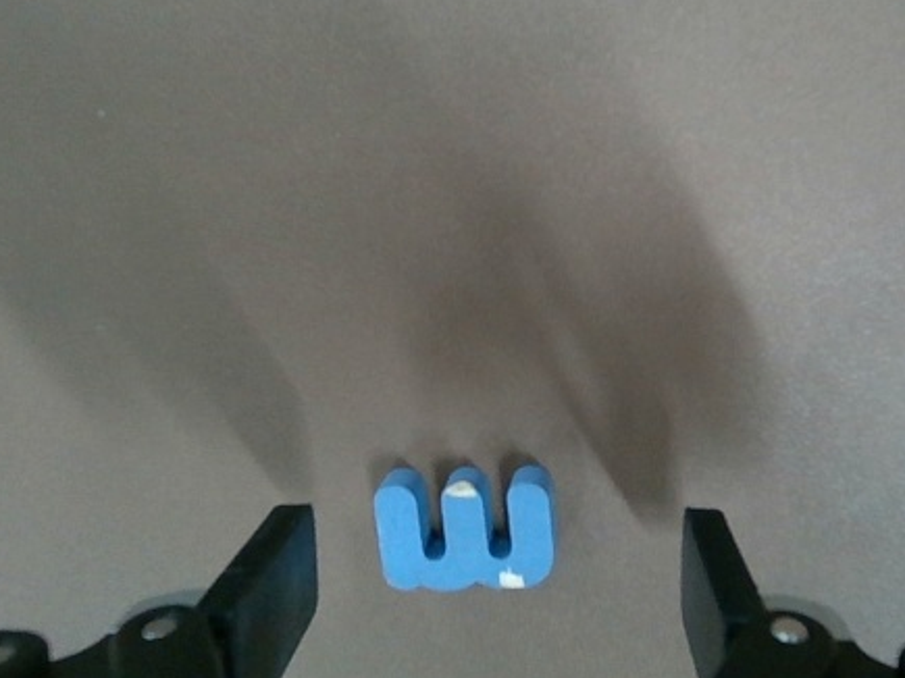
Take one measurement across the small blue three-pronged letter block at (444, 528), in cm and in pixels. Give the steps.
Actual span ≈ 3.7 cm
Edge pixels: (377, 530), (554, 527)
Span in pixels = sqrt((554 - 377)^2 + (530 - 527)^2) = 177 px
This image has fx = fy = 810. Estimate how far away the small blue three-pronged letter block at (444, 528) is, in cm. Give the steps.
Distance from the camera = focal length * actual span / span in pixels = 810 * 3.7 / 177 = 16.9 cm
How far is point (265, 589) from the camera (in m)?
0.128
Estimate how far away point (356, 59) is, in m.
0.155
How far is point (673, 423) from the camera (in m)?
0.162
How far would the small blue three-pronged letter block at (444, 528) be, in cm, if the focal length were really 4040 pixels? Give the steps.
Distance from the camera = focal length * actual span / span in pixels = 4040 * 3.7 / 177 = 84.5 cm
